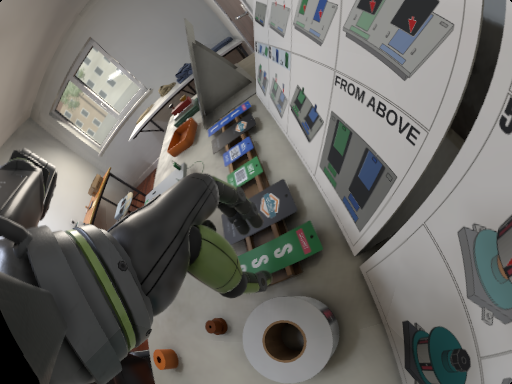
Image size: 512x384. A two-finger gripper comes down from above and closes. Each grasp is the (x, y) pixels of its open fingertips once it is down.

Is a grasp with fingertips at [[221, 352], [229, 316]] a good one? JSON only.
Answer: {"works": false, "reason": "slips"}

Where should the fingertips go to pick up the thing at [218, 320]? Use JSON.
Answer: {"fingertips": [[217, 310], [221, 342]]}

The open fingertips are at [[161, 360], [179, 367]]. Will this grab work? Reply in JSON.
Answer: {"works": true}

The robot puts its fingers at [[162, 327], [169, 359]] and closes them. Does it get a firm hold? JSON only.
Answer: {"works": false, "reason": "finger_hits_object"}

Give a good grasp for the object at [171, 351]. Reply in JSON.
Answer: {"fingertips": [[166, 343], [173, 374]]}

